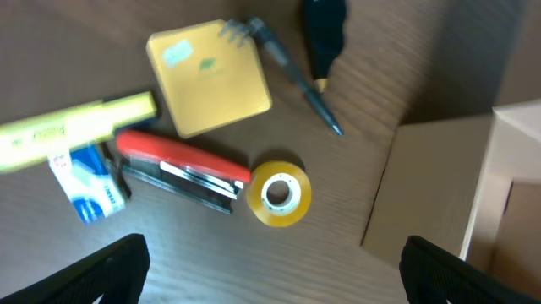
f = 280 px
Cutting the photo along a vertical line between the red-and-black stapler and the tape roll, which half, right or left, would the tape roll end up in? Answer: right
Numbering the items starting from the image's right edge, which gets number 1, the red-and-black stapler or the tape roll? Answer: the tape roll
